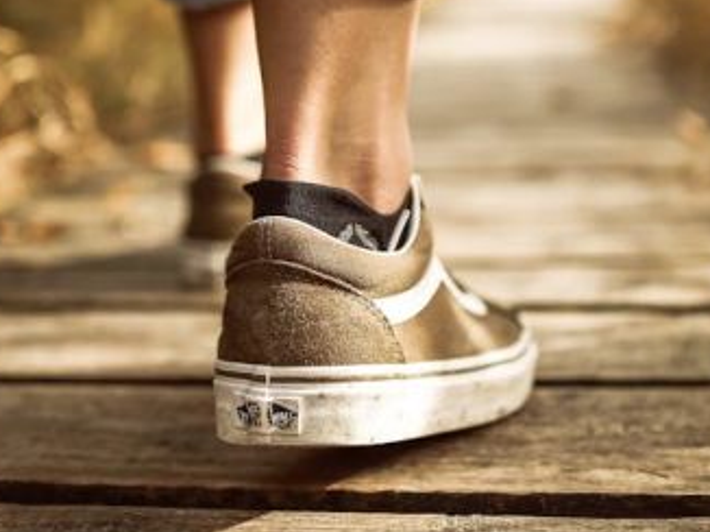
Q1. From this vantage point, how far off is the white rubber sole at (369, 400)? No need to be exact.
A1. Close to 77 centimetres.

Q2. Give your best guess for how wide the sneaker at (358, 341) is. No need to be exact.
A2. Looks like 12 centimetres.

